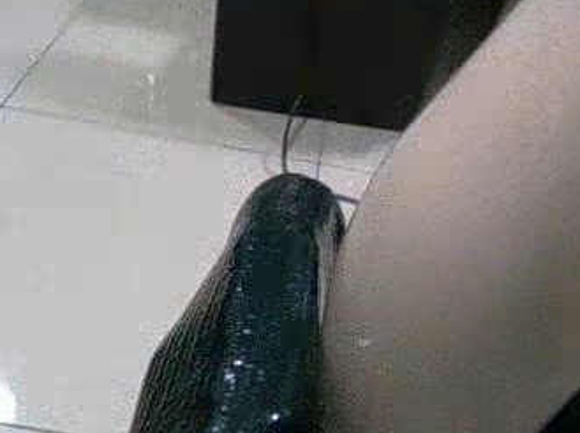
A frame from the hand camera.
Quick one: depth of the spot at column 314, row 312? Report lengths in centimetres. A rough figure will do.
Around 6 centimetres
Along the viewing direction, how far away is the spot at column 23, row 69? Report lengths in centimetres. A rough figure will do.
Around 116 centimetres
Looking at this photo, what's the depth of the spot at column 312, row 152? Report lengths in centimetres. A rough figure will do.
Around 111 centimetres
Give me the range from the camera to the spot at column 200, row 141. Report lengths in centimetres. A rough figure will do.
Around 109 centimetres
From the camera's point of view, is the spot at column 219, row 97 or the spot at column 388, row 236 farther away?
The spot at column 219, row 97
